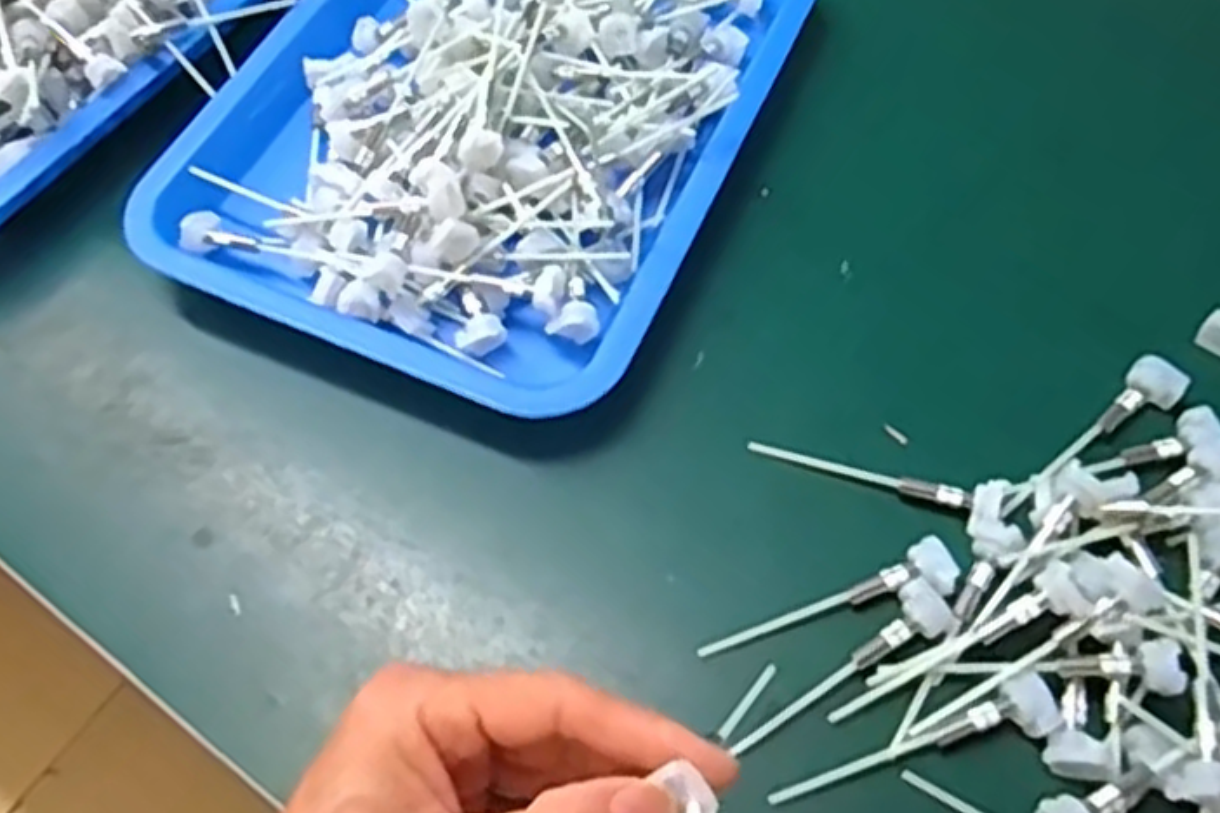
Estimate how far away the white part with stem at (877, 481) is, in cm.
38.6
